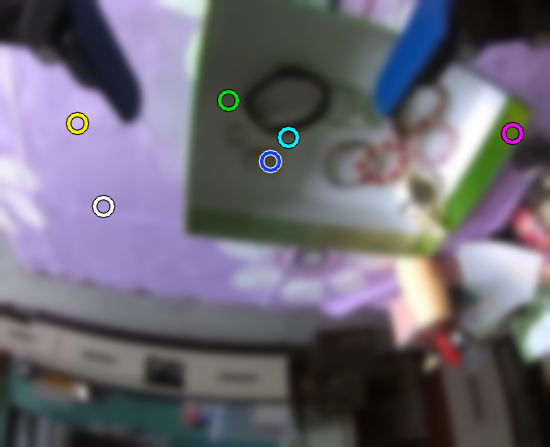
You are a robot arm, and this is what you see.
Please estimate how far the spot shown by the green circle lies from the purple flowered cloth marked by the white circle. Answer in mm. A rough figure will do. 210 mm.
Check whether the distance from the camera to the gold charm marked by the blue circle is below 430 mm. Yes.
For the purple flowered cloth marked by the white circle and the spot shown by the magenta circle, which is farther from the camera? The purple flowered cloth marked by the white circle.
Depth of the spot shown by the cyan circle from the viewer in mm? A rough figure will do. 280 mm.
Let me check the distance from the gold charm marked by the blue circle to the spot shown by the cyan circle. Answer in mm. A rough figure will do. 29 mm.
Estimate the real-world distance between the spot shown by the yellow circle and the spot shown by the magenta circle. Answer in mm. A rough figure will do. 421 mm.
